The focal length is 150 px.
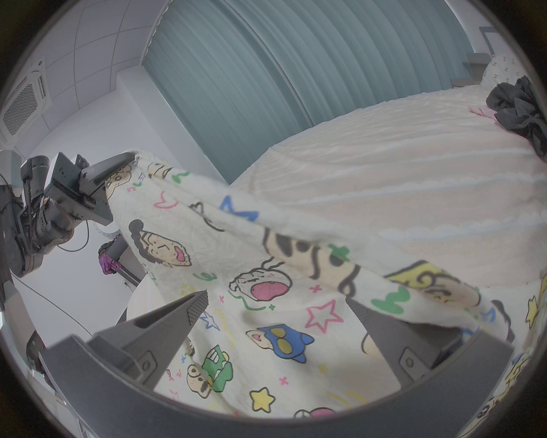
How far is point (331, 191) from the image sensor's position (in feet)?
0.788

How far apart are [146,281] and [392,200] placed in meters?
0.750

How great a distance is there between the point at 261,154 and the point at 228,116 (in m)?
0.612

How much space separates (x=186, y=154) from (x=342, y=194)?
2.331 meters

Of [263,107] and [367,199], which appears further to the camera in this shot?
[263,107]

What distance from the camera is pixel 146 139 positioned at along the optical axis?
4.836 feet

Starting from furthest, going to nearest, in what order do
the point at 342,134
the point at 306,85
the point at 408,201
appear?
the point at 306,85 > the point at 342,134 > the point at 408,201

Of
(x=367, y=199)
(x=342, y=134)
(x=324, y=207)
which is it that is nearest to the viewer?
(x=367, y=199)

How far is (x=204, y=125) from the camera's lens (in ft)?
5.484

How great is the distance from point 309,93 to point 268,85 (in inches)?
15.45

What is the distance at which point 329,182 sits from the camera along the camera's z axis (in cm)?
26.5

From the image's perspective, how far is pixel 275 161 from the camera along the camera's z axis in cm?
64.0

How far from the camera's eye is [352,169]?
254 millimetres

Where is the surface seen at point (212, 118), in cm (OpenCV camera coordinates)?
(-77.2, -126.9, 156.2)

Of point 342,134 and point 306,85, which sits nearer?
point 342,134

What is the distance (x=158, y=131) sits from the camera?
156.4 centimetres

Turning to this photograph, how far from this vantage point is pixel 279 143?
111.0cm

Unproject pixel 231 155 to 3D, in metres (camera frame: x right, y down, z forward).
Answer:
(-0.578, -0.882, 1.908)

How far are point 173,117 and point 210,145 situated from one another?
781 mm

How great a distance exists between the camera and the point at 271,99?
3.840 ft

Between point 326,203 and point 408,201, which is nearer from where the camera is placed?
point 408,201

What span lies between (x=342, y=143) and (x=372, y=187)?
0.897ft

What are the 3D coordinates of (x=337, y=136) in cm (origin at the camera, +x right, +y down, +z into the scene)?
(23.9, -30.6, 47.4)
